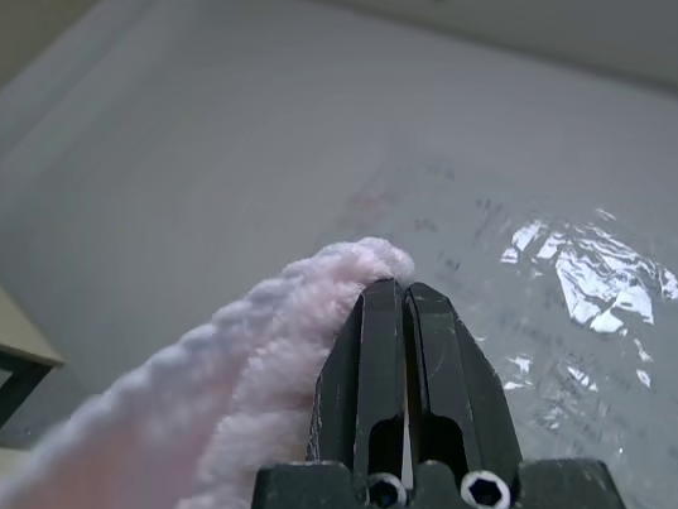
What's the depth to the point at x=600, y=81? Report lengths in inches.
Estimated at 60.3 in.

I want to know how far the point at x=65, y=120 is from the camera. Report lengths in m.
2.152 m.

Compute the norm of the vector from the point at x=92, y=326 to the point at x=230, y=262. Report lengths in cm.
That's roughly 54.0 cm.

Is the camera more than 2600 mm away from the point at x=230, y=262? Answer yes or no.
no

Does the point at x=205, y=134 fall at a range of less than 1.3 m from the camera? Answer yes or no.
no

